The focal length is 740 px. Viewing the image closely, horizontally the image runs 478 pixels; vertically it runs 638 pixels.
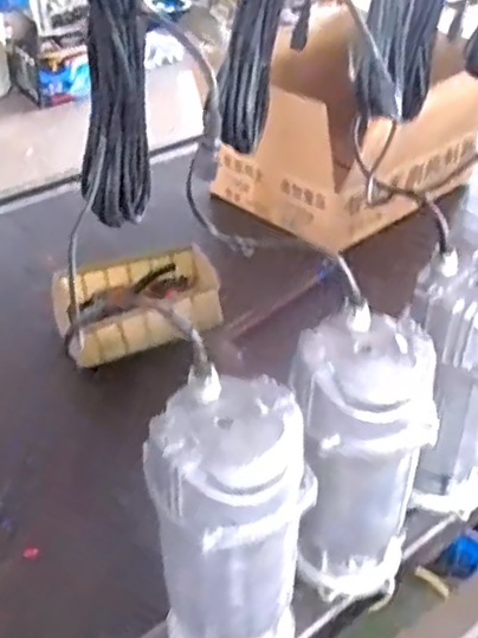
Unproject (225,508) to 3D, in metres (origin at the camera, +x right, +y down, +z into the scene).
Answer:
(-0.011, 0.145, 0.578)

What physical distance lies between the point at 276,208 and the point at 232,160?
0.125m

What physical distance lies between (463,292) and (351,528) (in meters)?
0.270

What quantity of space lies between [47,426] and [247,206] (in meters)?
0.588

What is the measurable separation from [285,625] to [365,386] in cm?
28.1

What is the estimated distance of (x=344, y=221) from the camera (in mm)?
1357

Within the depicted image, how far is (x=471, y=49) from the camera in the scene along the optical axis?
1.203 meters

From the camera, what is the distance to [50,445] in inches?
43.52

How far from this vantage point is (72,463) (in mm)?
1111

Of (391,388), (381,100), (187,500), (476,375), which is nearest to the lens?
(187,500)

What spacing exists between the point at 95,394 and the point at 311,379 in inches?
21.60

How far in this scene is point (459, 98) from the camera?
1.267 meters

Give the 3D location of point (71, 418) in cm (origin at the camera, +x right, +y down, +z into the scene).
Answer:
(-25.1, 14.8, 111.6)

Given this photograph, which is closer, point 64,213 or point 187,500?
point 187,500

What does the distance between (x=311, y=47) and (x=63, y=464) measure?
0.872 meters

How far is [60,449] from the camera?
1108mm

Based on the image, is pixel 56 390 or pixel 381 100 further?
pixel 56 390

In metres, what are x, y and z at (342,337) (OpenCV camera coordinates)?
(0.096, 0.017, 0.686)

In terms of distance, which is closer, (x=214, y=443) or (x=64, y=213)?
(x=214, y=443)

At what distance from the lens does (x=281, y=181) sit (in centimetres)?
136.1

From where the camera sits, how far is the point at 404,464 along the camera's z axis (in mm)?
706

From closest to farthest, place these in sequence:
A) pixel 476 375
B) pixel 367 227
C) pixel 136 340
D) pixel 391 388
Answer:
pixel 391 388 < pixel 476 375 < pixel 136 340 < pixel 367 227

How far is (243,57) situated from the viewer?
85.0 cm
